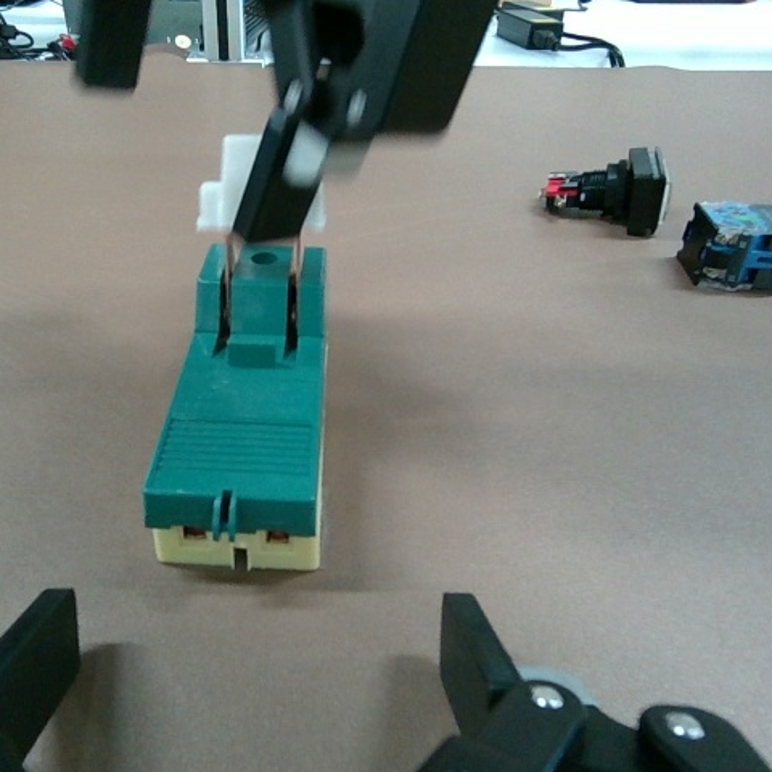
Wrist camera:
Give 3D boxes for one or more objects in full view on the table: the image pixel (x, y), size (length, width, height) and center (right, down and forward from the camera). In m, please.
- green electrical connector: [234, 480], [0.101, 0.043, 0.047], [-0.040, 0.004, 0.185] m

